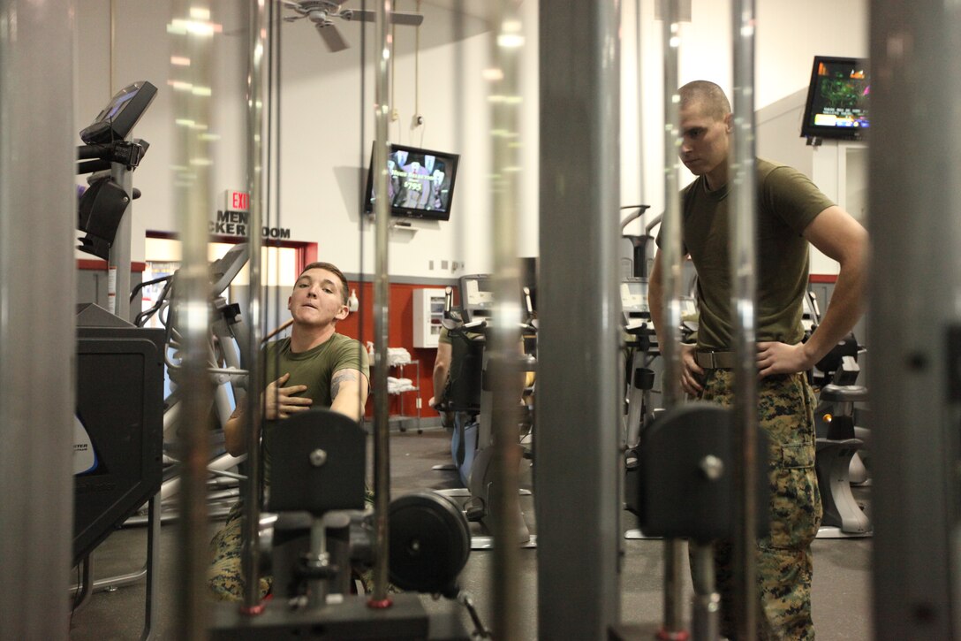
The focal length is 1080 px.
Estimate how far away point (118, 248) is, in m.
4.21
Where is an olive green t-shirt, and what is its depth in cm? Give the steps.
Position in the image: (771, 246)
Edge pixels: (730, 347), (771, 163)
Size in pixels = sqrt((771 - 730)^2 + (347 - 163)^2) = 189 px
Real size: about 49.8 cm
Distance = focal length * real size / size in pixels = 1080 * 49.8 / 189 = 284.6 cm
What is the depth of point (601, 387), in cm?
167.4
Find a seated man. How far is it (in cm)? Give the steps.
Position in the image: (294, 392)
Edge pixels: (216, 598), (343, 274)
Size in pixels = sqrt((343 - 216)^2 + (598 - 274)^2) = 348 px
Real size: about 106.2 cm
Distance = focal length * real size / size in pixels = 1080 * 106.2 / 348 = 329.6 cm
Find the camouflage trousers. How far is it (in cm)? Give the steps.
Position in the image: (783, 508)
Edge pixels: (778, 376), (778, 639)
Size in pixels = 639 - 376 = 263 px
Real size: about 68.2 cm
Distance = focal length * real size / size in pixels = 1080 * 68.2 / 263 = 280.1 cm
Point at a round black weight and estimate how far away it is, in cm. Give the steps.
Position in the image: (427, 542)
Edge pixels: (426, 492), (428, 592)
Size in pixels = sqrt((428 - 426)^2 + (592 - 492)^2) = 100 px
Real size: about 16.8 cm
Distance = focal length * real size / size in pixels = 1080 * 16.8 / 100 = 181.4 cm
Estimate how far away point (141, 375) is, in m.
2.94
